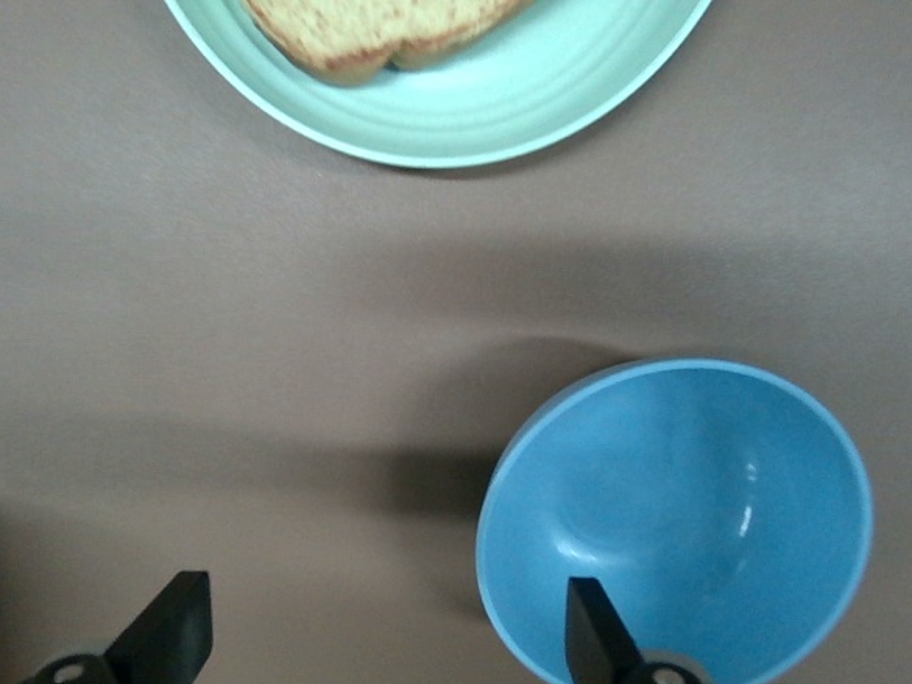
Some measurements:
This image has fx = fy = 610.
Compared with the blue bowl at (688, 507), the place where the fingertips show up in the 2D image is lower.
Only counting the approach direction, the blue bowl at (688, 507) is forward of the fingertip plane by 9 cm.
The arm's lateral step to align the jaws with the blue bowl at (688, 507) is 12 cm right.
